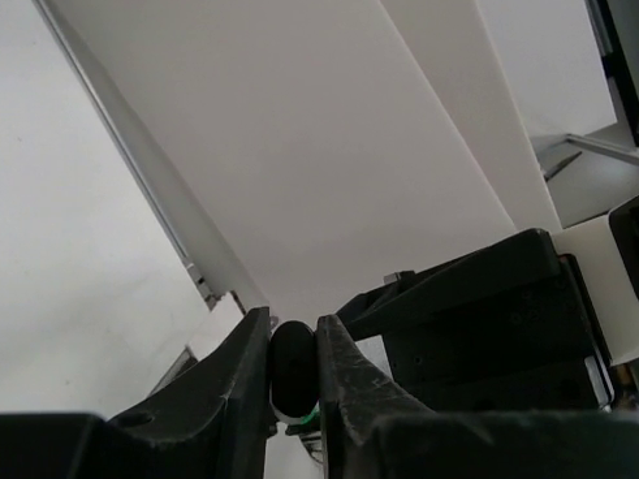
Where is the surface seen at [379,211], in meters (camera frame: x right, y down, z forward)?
(0.097, -0.044, 0.831)

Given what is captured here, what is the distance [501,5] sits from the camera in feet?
5.952

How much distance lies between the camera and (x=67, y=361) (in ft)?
1.550

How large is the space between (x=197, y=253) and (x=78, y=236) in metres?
0.274

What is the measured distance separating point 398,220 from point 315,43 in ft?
0.983

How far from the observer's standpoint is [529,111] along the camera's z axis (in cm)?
196.4

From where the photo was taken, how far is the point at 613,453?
1.27 inches

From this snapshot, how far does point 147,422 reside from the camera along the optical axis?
7.0 centimetres

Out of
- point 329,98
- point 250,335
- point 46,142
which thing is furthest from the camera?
point 329,98

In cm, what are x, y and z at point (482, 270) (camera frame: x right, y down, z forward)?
(6.7, 1.3, 20.9)

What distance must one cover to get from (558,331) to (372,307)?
77 mm

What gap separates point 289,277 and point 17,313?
473 mm

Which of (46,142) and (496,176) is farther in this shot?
(496,176)

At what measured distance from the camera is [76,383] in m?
0.471

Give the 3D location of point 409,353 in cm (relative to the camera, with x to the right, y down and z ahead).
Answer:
(4.3, 5.5, 24.1)

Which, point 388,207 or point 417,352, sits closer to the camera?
point 417,352

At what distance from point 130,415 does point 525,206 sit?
0.872m

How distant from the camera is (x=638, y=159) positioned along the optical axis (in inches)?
57.58

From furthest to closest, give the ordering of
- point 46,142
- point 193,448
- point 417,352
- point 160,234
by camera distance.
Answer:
1. point 160,234
2. point 46,142
3. point 417,352
4. point 193,448

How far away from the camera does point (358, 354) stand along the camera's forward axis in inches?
4.15

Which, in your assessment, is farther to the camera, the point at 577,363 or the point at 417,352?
the point at 417,352

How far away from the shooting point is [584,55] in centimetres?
192.2

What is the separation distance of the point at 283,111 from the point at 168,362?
40.7 centimetres
